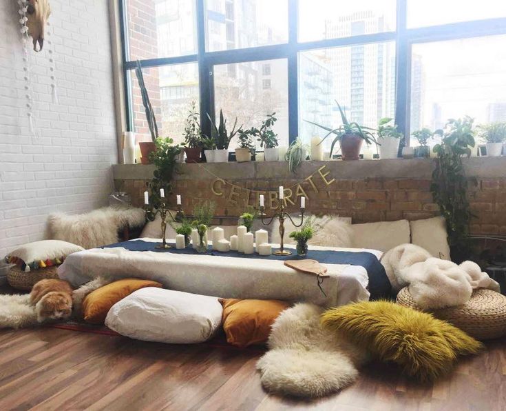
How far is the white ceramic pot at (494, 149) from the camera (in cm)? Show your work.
Edge pixels: (485, 146), (502, 146)
Real size ≈ 14.3 cm
Size in the image = 502 - 485 = 17 px
Focal length ≈ 450 px
Distance from the camera = focal length × real size / size in the image = 450 × 14.3 / 17 = 378.5 cm
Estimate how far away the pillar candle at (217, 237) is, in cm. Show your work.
Edge pixels: (215, 227), (216, 249)
Real size ≈ 17.6 cm
Size in the image = √((216 - 215)² + (249 - 227)²) = 22 px
Distance from the camera = focal length × real size / size in the image = 450 × 17.6 / 22 = 360.0 cm
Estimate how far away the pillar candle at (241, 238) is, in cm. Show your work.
Edge pixels: (241, 225), (242, 251)
Real size ≈ 19.7 cm
Size in the image = √((242 - 241)² + (251 - 225)²) = 26 px
Distance from the camera = focal length × real size / size in the image = 450 × 19.7 / 26 = 341.0 cm
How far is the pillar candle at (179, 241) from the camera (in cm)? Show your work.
Edge pixels: (180, 234), (180, 249)
Real size ≈ 12.0 cm
Size in the image = 249 - 234 = 15 px
Distance from the camera = focal length × real size / size in the image = 450 × 12.0 / 15 = 360.0 cm
